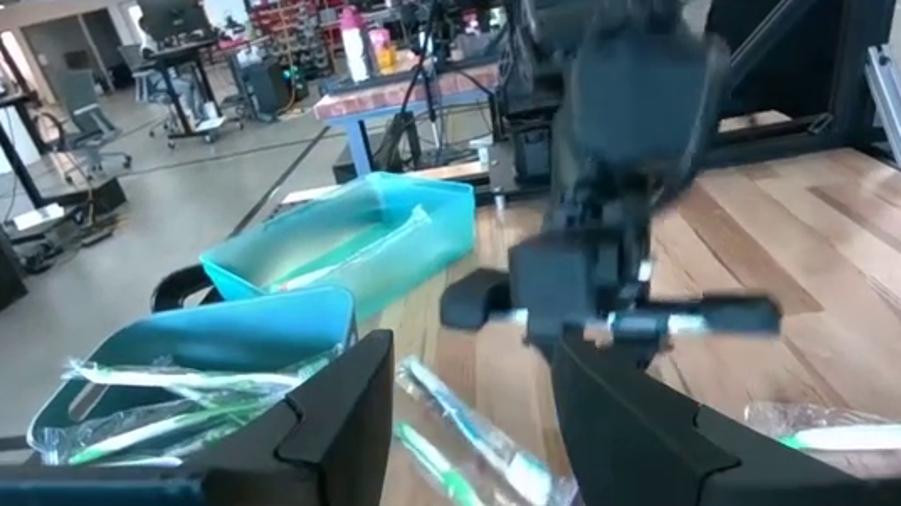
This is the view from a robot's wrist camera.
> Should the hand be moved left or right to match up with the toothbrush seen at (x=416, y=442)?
left
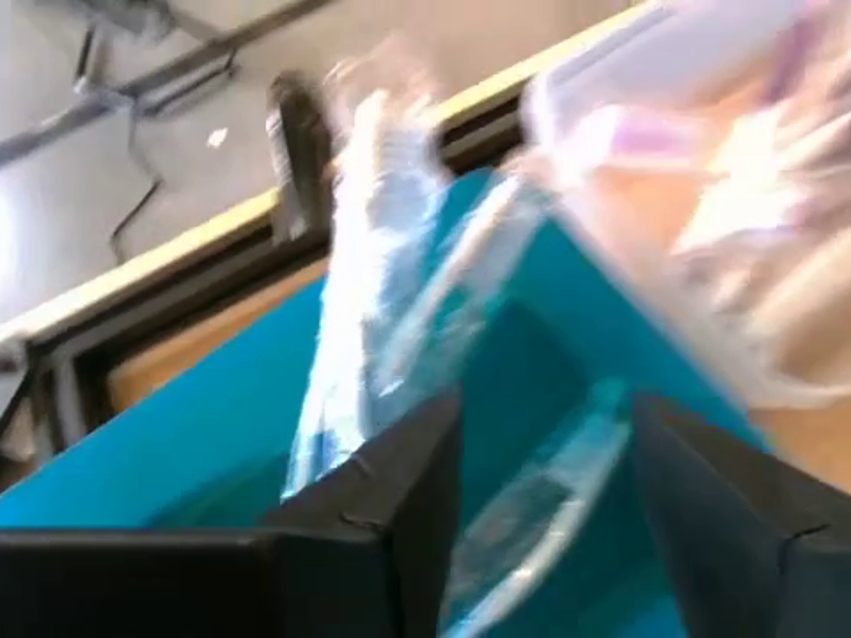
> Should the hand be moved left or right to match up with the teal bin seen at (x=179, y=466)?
left
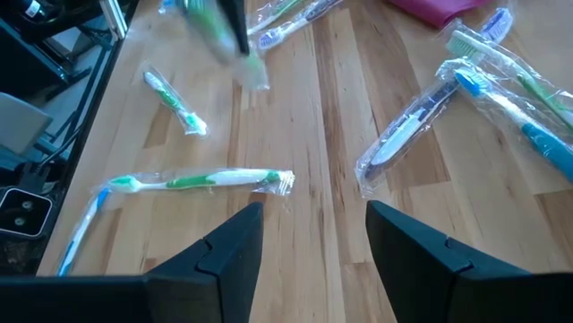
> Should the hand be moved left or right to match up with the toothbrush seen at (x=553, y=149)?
right
